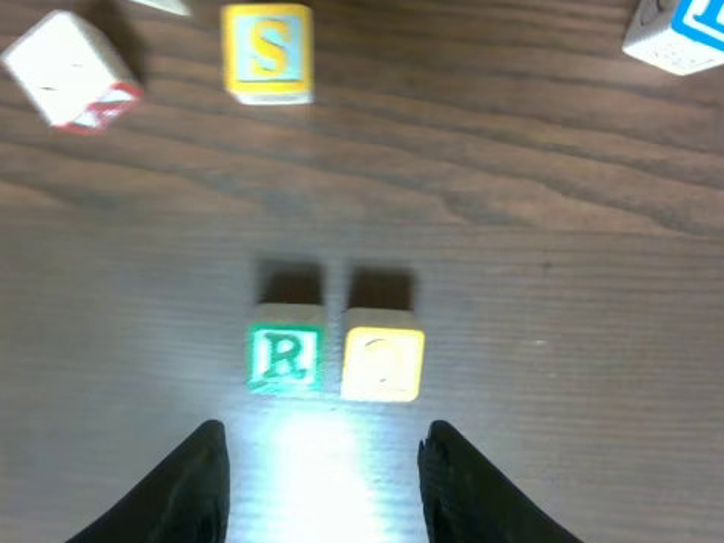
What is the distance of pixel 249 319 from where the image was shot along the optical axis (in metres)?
0.223

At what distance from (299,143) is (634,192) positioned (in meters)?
0.146

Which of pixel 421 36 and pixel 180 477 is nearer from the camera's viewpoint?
pixel 180 477

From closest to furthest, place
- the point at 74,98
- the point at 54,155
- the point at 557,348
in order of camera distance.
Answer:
the point at 74,98
the point at 54,155
the point at 557,348

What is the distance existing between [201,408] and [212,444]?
0.159 meters

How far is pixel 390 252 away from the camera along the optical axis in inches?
8.74

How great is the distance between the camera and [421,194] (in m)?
0.218

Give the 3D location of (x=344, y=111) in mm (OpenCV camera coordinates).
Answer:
(-8, -67, 209)

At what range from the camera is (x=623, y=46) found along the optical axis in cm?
21.3

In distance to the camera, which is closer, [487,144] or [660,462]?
[487,144]

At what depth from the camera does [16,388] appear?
21.9 cm

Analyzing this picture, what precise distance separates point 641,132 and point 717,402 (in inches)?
5.26

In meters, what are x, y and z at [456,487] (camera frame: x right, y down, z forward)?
(0.013, 0.031, 0.073)

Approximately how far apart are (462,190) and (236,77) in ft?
0.342

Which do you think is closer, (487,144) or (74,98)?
(74,98)

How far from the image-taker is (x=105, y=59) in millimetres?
172

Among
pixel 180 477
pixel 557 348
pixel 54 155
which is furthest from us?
pixel 557 348

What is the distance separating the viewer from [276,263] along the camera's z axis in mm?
219

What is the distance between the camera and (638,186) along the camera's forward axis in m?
0.226

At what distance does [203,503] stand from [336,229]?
15.3 centimetres

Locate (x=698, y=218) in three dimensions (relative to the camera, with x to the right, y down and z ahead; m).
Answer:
(0.147, -0.023, 0.231)

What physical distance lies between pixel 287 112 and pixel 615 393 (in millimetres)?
198

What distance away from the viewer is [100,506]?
0.234 m
